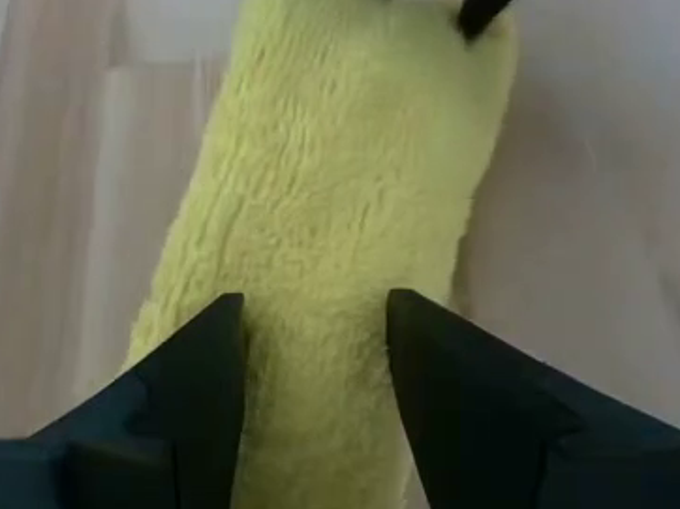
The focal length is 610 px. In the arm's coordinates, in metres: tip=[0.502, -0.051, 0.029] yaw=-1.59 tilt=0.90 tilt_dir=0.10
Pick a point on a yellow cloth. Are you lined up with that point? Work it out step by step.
Yellow cloth: at (352, 132)
Where the gripper would land, going straight down: (311, 319)
Offset right in the image ~ 0.009 m
Offset up in the image ~ 0.027 m
Image right, in the arm's axes = (cos(yaw), sin(yaw)) = (cos(-1.59), sin(-1.59)) = (-0.019, -1.000)
Image up, in the arm's axes = (-sin(yaw), cos(yaw)) = (1.000, -0.019)
Move = offset right * image right + offset up * image up = 0.009 * (-0.019, -1.000) + 0.027 * (1.000, -0.019) = (0.027, -0.010) m
New position = tip + move = (0.502, -0.051) + (0.027, -0.010) = (0.529, -0.061) m
Distance to move = sqrt(0.027**2 + (-0.010)**2) = 0.029 m
Lined up (within 0.02 m)? 0.029 >= 0.02, so no
